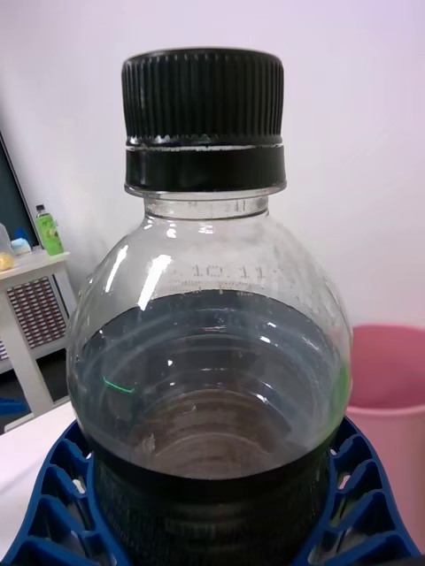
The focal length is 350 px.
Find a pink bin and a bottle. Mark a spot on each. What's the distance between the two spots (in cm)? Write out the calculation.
Pink bin: pixel (389, 374), depth ~ 41.5 cm
Bottle: pixel (48, 228), depth ~ 124.3 cm
Gap across the image ~ 85.2 cm
Depth gap = 124.3 - 41.5 = 82.8 cm
Straight-line distance = sqrt(gap across the image**2 + depth gap**2) = sqrt(85.2**2 + 82.8**2) = 118.8 cm
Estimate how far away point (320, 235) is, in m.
0.49
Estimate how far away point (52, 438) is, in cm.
74.0
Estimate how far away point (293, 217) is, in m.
0.51
